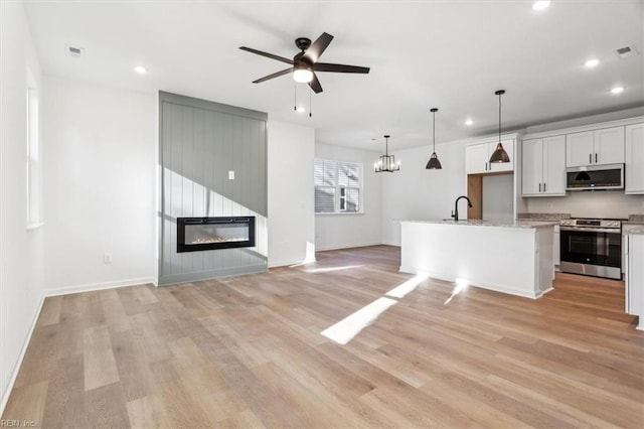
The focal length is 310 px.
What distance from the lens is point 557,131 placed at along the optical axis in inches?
229

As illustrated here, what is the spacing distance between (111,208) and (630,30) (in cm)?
635

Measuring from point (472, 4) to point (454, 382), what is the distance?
2.93 meters

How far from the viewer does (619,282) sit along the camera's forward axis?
487 centimetres

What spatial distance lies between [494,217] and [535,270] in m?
3.43

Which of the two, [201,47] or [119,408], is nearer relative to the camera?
[119,408]

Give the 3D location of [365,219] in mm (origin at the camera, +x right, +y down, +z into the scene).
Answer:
(1289, 133, 9219)

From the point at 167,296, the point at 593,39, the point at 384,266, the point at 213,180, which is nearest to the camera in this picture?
the point at 593,39

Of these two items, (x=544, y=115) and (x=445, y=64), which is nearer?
(x=445, y=64)

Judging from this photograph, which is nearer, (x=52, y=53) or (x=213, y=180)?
(x=52, y=53)

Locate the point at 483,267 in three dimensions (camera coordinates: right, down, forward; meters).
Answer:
(2.31, 0.76, 4.48)

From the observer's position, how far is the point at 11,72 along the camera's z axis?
225 cm

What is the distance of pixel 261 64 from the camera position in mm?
3734

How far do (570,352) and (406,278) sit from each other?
2.63 metres

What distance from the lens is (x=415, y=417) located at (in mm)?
1743

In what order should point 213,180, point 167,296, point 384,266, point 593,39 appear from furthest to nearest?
point 384,266 → point 213,180 → point 167,296 → point 593,39

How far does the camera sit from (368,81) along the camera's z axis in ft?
13.7

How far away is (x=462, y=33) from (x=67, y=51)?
4.18 metres

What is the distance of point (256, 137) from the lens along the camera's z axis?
561cm

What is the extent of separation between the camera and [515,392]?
1979mm

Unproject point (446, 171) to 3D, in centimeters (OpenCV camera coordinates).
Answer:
(317, -109, 798)

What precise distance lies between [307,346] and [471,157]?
5931 mm

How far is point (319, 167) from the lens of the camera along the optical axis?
825 centimetres
